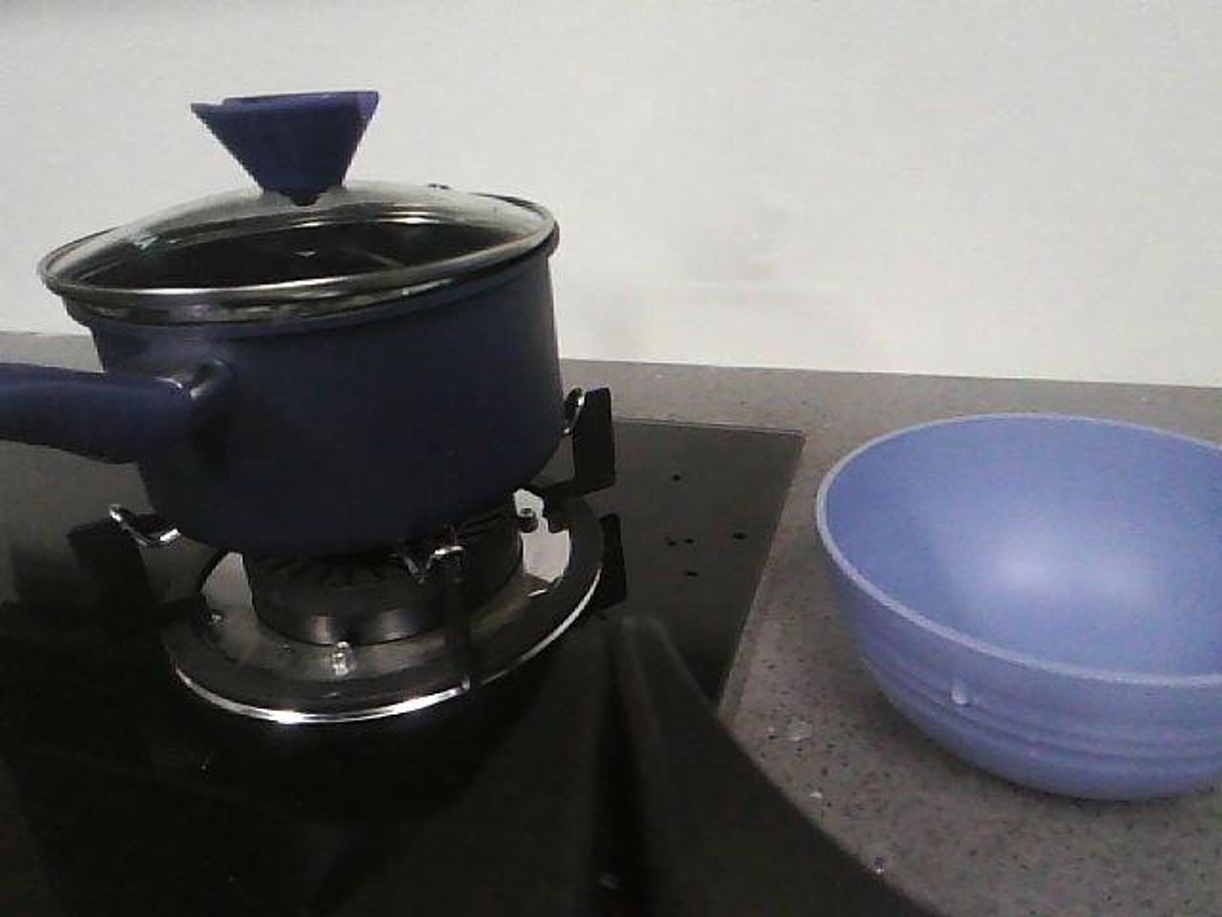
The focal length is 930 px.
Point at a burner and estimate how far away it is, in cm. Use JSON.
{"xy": [252, 650], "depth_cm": 35.1}
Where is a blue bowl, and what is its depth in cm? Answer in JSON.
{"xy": [1028, 558], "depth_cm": 34.5}
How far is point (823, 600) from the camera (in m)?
0.375
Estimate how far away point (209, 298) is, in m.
0.265
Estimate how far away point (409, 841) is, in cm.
27.6
